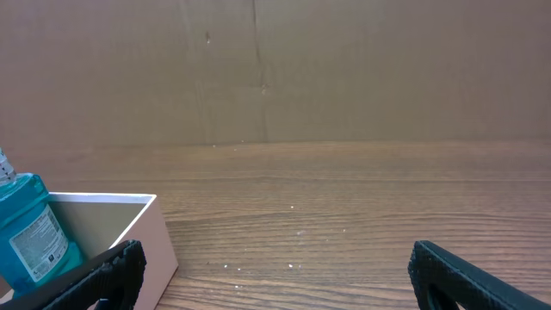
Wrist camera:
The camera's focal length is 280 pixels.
Q: How far ahead of the fingertips is the mouthwash bottle at pixel (40, 254), measured along the gripper's pointing direction (cm)? Digits only.
A: 13.8
Q: From the jaws, how far left or right is the mouthwash bottle at pixel (40, 254) (cm)? Digits only. Use signs: + is right.
A: -23.5
